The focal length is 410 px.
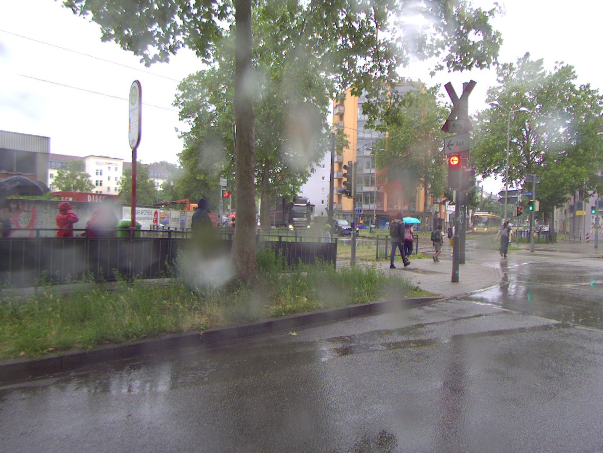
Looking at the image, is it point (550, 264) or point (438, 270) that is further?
point (550, 264)

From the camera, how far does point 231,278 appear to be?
682 centimetres

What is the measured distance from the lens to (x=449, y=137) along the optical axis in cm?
1077

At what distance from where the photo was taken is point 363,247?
2132 centimetres

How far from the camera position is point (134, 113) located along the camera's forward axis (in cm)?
715

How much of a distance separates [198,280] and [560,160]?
120 ft

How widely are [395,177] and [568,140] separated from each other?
19.9m

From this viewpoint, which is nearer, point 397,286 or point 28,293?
point 28,293

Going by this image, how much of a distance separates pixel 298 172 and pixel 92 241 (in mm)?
35269

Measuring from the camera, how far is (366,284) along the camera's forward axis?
8264 millimetres

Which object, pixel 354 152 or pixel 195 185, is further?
pixel 354 152

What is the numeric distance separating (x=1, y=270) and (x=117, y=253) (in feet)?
5.42

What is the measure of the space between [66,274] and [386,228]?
10.1 m

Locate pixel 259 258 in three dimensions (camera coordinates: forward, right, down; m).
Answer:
(7.49, -0.76, 0.54)

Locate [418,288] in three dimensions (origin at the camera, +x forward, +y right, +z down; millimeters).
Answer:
(8792, 2461, 1253)

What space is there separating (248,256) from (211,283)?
0.80 m

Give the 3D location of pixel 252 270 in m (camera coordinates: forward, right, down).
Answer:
(7.07, -0.84, 0.71)

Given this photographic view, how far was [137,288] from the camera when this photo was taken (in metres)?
6.55

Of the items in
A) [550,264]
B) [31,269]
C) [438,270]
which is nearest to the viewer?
[31,269]

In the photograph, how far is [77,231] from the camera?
25.8 ft

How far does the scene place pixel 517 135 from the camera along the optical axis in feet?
122

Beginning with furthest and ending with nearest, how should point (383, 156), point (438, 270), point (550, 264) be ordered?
point (383, 156), point (550, 264), point (438, 270)

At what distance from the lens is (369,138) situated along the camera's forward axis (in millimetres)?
66817
